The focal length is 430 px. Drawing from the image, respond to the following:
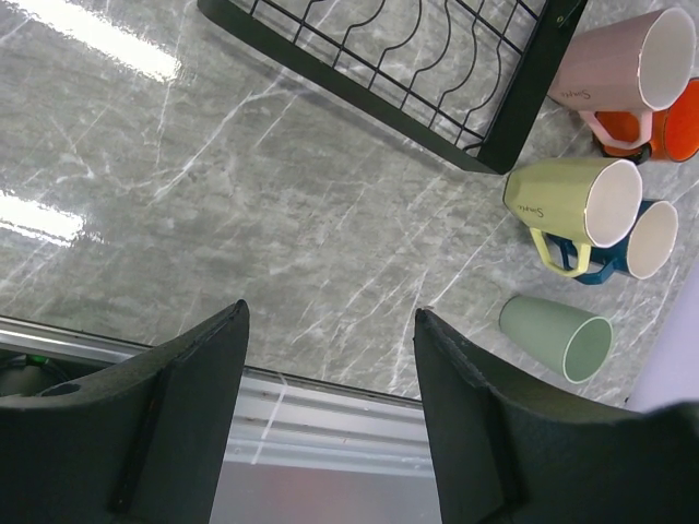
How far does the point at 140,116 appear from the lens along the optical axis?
1.018 feet

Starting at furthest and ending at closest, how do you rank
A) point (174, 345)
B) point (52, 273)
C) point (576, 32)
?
1. point (576, 32)
2. point (52, 273)
3. point (174, 345)

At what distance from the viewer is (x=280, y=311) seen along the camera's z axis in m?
0.40

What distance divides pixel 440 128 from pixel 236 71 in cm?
20.2

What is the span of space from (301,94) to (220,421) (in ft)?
0.99

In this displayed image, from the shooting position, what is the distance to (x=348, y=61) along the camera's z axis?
0.36 m

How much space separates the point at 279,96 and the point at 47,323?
25.2 centimetres

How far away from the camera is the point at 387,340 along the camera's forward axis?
46.5 cm

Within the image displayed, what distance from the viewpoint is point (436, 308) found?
1.587ft

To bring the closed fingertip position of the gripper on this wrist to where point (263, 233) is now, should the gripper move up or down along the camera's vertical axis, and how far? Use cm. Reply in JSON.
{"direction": "up", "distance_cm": 4.5}

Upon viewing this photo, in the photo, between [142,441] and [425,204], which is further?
[425,204]

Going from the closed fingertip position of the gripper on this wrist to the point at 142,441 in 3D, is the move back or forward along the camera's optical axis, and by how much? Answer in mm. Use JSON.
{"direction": "back", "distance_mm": 73}

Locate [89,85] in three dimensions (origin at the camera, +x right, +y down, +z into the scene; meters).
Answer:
(-0.179, -0.124, 0.292)

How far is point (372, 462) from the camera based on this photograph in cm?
50.2

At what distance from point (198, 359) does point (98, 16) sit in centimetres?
29.5

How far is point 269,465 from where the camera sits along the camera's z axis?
1.441ft

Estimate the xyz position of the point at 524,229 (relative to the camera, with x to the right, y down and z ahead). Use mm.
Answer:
(212, -42, 512)

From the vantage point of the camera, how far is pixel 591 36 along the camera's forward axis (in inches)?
16.13

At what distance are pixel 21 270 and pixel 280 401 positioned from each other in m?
0.24

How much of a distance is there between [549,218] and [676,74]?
0.17 meters

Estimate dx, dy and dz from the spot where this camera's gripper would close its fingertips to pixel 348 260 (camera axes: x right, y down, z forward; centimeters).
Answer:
(0.7, -2.2, 26.9)

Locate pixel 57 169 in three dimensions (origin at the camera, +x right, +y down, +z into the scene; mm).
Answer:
(-204, -67, 297)

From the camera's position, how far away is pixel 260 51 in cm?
32.7

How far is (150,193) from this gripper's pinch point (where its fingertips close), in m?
0.24

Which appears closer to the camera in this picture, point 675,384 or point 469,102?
point 469,102

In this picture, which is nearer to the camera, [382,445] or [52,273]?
[52,273]

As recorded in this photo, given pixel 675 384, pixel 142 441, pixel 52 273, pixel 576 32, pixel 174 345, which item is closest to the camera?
pixel 142 441
